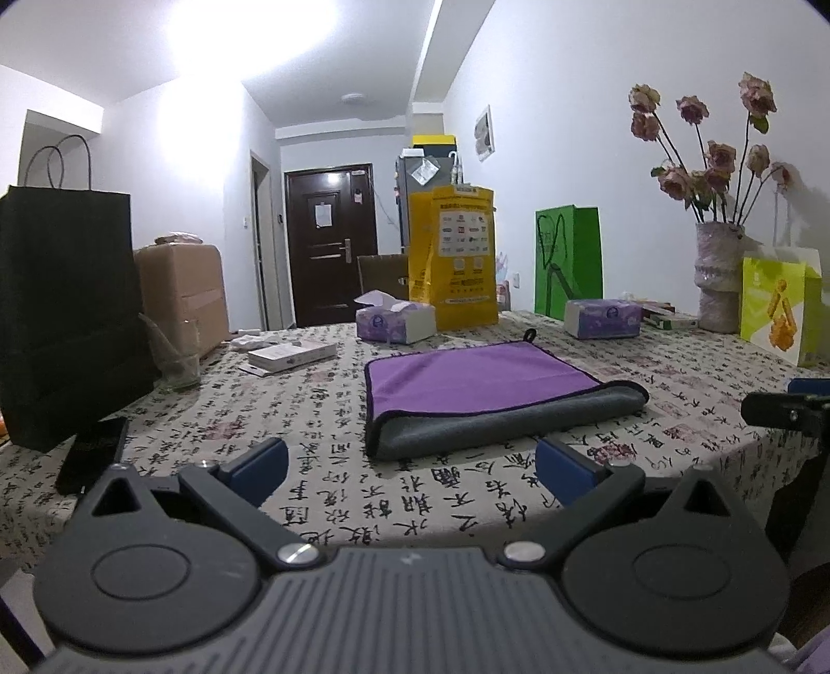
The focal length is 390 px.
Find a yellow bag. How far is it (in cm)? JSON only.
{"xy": [451, 235], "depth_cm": 77.4}
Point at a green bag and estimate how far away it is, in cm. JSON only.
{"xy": [569, 251], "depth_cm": 81.6}
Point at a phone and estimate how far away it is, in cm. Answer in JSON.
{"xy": [96, 448], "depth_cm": 30.9}
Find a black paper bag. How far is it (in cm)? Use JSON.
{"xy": [87, 370], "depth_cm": 38.3}
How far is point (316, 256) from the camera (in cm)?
491.6
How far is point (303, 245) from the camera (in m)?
4.871
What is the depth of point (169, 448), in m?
0.344
